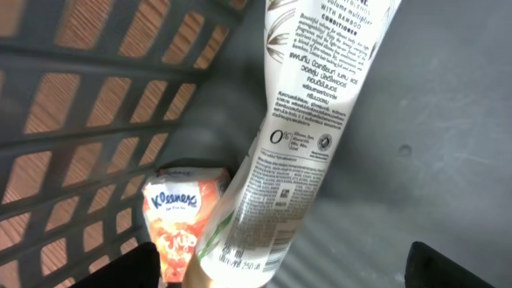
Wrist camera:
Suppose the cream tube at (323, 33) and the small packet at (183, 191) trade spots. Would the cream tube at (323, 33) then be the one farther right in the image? No.
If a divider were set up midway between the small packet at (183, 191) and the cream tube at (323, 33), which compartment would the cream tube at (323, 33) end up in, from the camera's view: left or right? Right.
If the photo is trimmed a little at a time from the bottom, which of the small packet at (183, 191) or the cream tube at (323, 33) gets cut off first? The small packet.
